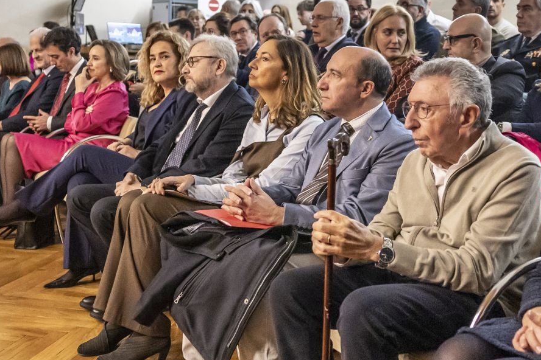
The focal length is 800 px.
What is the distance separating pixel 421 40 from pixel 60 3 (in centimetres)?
717

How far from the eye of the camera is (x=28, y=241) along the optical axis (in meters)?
4.36

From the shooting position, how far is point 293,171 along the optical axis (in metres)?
2.74

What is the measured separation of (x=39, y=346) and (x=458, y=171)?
1691 mm

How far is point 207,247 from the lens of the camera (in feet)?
7.78

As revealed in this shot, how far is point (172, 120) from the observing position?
373 centimetres

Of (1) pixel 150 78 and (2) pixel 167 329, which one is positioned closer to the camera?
(2) pixel 167 329

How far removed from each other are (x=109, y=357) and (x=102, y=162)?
126cm

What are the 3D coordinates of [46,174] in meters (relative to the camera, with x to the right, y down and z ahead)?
(-1.10, -0.03, 3.96)

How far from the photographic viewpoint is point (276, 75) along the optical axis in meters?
2.98

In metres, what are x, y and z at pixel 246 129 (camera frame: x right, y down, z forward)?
(-0.10, -0.20, 3.20)

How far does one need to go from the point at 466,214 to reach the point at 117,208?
1539mm

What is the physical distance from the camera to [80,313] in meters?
3.29

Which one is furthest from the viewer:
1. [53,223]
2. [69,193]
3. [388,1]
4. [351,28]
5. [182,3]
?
[182,3]

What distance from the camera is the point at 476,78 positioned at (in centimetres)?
204

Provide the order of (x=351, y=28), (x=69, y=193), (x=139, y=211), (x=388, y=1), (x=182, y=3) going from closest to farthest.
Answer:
(x=139, y=211)
(x=69, y=193)
(x=351, y=28)
(x=388, y=1)
(x=182, y=3)

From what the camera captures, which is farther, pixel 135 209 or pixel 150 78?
pixel 150 78

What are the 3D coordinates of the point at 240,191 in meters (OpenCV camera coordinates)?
(-0.08, 0.03, 2.27)

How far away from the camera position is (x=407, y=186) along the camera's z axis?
84.9 inches

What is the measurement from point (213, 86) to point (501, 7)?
13.2ft

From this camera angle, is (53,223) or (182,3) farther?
(182,3)

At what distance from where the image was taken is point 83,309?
3334mm

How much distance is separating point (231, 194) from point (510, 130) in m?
1.45
